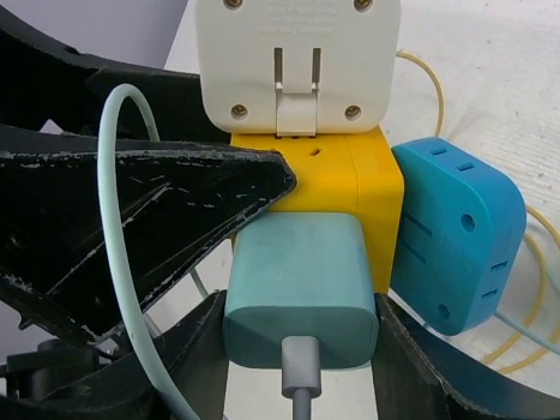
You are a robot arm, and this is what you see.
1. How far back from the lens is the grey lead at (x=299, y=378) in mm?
118 mm
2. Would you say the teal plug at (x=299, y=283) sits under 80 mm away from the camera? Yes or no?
no
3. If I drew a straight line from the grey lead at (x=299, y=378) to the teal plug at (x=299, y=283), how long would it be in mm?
25 mm
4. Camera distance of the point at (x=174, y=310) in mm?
517 mm
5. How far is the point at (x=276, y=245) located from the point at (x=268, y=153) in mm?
27 mm
